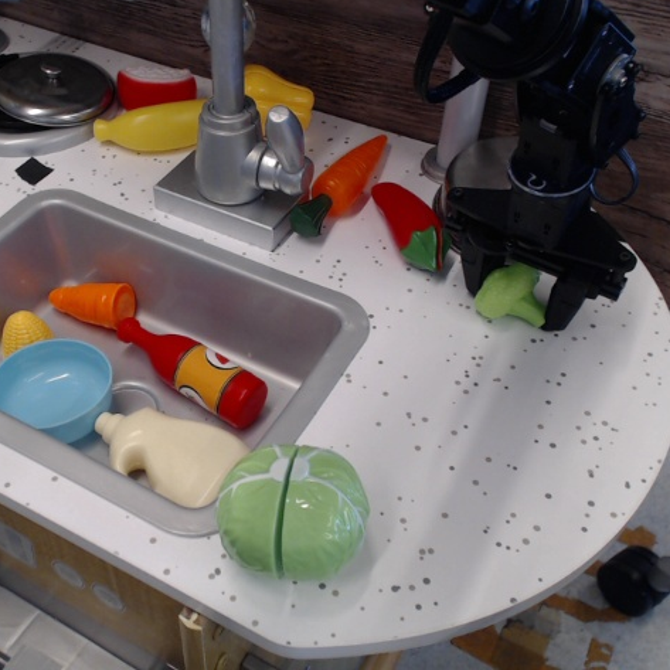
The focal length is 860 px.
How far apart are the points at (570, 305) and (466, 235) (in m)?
0.066
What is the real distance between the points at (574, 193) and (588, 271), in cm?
5.7
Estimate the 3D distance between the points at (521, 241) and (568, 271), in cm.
3.2
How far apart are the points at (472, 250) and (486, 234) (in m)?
0.011
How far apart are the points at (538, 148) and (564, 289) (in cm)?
8.9
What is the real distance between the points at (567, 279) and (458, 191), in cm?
7.5
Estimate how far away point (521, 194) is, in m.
0.428
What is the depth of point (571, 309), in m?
0.463
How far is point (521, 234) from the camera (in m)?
0.449
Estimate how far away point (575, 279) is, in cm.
44.9
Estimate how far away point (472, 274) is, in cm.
49.3
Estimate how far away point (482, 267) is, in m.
0.484
